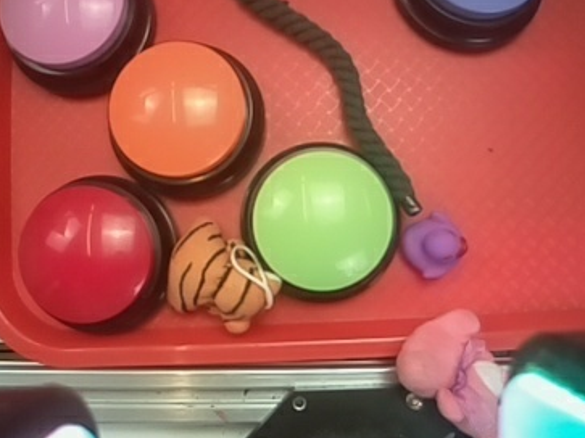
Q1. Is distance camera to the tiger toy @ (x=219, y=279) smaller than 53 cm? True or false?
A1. true

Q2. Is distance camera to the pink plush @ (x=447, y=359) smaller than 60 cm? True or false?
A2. true

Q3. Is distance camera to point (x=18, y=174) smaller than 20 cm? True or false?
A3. false

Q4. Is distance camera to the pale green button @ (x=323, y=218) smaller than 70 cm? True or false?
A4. true

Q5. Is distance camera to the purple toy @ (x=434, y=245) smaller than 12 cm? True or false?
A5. false

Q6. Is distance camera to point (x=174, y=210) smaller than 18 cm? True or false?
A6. false

